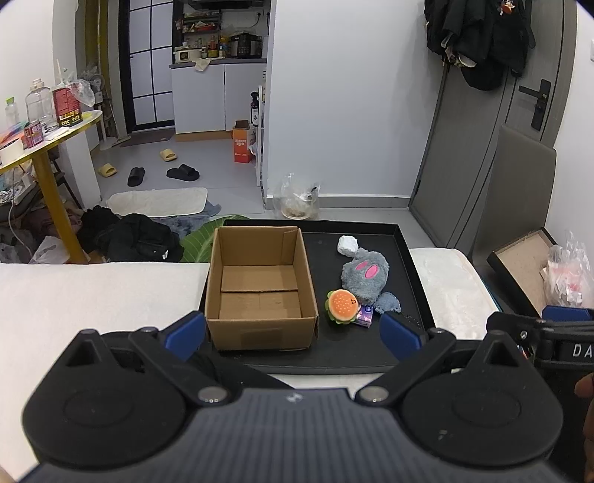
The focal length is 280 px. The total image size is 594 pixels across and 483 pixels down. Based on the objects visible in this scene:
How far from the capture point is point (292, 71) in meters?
1.015

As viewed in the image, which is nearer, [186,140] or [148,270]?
[148,270]

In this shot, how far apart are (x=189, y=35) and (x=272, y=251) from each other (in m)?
2.530

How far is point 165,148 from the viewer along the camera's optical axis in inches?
80.66

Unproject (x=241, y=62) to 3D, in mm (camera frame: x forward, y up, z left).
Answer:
(1818, 1475, 417)

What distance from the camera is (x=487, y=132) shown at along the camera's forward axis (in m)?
0.875

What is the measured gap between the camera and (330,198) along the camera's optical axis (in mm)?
1462

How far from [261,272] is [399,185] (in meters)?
1.254

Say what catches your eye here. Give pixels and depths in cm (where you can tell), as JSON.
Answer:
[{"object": "empty cardboard box", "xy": [261, 286], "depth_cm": 47.5}, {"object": "burger plush", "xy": [342, 305], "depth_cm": 41.0}, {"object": "black tray", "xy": [404, 260], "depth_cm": 54.7}, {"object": "plastic bag", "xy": [568, 275]}, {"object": "grey plush toy", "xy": [366, 275], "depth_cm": 44.8}, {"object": "yellow table", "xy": [46, 192]}]

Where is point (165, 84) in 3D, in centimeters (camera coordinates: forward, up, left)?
(216.5, 161.8, 126.1)

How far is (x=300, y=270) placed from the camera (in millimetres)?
446

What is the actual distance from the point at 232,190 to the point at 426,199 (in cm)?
112.0

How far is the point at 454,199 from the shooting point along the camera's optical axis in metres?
1.171

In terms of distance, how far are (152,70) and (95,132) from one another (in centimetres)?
82.0

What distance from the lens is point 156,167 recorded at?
1773 mm

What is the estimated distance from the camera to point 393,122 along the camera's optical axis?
1.223 m

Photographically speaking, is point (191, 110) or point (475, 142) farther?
point (191, 110)

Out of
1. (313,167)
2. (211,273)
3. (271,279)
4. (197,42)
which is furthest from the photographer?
(197,42)
